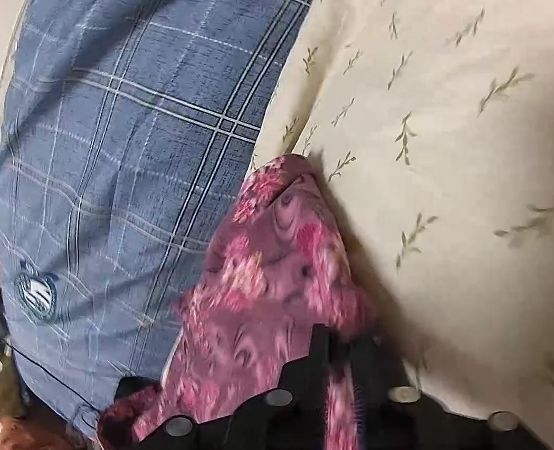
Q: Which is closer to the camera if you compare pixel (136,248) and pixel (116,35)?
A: pixel (116,35)
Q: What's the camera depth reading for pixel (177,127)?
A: approximately 0.327 m
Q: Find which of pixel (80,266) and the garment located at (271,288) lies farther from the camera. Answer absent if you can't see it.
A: pixel (80,266)
